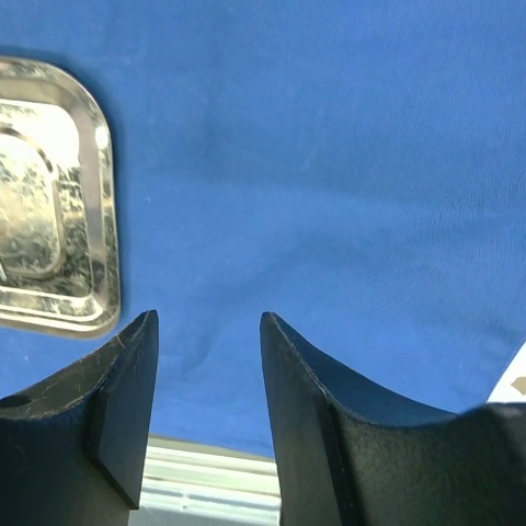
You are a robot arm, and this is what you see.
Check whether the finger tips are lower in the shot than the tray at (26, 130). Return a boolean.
true

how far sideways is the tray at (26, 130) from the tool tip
left 0.092 metres

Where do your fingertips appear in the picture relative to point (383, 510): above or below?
above

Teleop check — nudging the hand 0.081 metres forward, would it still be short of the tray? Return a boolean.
true

